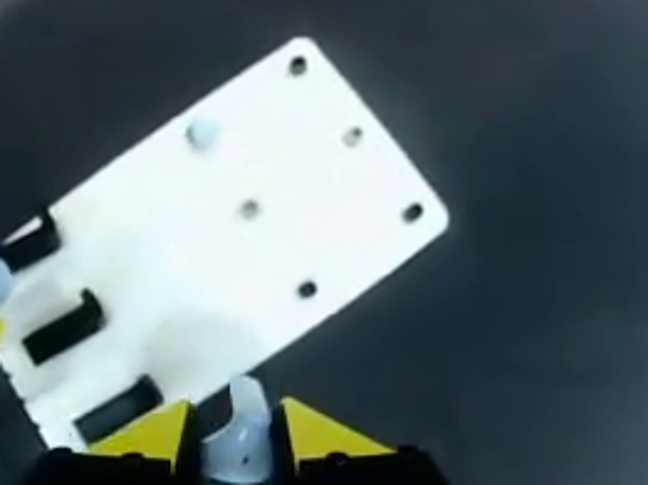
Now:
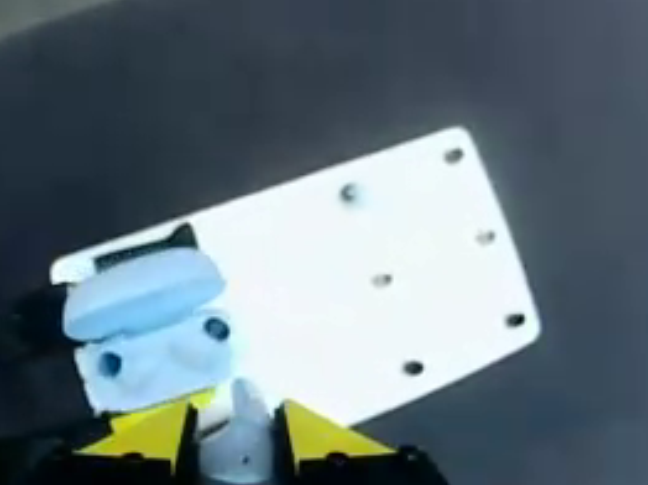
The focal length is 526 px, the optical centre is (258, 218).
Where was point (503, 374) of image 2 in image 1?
[416, 277]
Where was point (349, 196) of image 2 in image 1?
[194, 137]
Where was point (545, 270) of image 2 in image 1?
[433, 154]
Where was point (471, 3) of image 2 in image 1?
out of view
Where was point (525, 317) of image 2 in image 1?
[424, 207]
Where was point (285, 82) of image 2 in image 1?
[125, 53]
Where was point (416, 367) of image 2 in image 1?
[309, 288]
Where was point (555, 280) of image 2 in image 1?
[447, 161]
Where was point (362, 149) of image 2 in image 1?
[206, 90]
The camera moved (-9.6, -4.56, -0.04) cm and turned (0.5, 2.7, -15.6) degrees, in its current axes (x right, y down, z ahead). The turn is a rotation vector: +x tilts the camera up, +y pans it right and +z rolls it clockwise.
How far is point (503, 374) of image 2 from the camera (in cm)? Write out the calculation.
In image 1: (416, 277)
Lens distortion: too large to triangulate
Depth by eye: about 32.0 cm
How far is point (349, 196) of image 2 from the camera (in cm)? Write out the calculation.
In image 1: (194, 137)
Lens distortion: small
Corrected for the turn = (194, 137) rotated by (-0.5, -2.7, 15.6) degrees = (193, 124)
Parallax in x = 193 - 349 = -156 px
Pixels from centre = 193 - 258 = -65 px
Depth = (focal length * move right - pixels from centre * move ahead) / parallax = (526 * (-9.6) - (-65) * (-0.04)) / (-156) = (-5049.6 - 2.6) / (-156) = -5052.2 / (-156) = 32.4 cm
